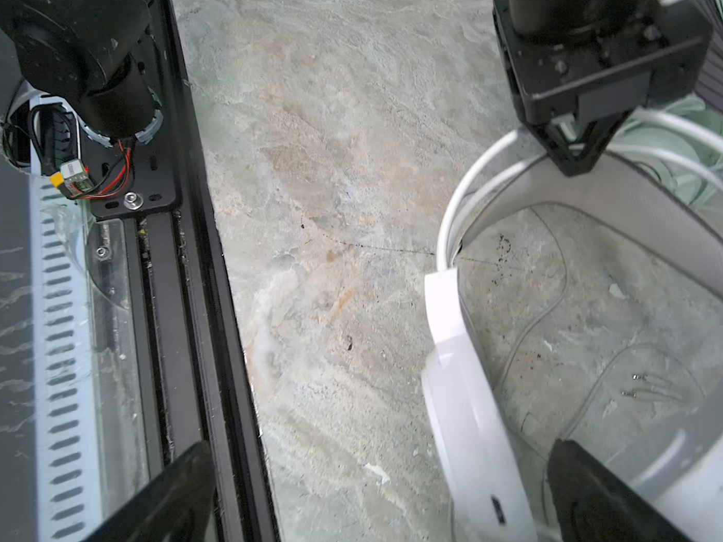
Looking at this photo, what's the depth of point (387, 526)? A rough figure will do. Answer in a sentence.
Answer: The depth is 288 mm.
Which is further off, point (691, 25) or point (682, 396)? Answer in a sentence.
Answer: The farther one is point (682, 396).
Depth reading at point (278, 537)? A rough figure will do. Tell me briefly.
Answer: Estimated at 281 mm.
Say whether point (502, 458) is located less than 70 mm from the camera that shot this. Reply YES or NO.
Answer: NO.
Depth estimate for point (512, 82), please. A rough figure will do. Tell me briefly.
Answer: Somewhere near 164 mm.
In this picture, how far from the camera is point (286, 353)? A rough figure will do. Answer in a sentence.
Answer: Its depth is about 319 mm.
what's the real distance point (286, 353) to point (682, 396)
A rough figure will do. Tell me briefly.
Answer: Best guess: 409 mm.
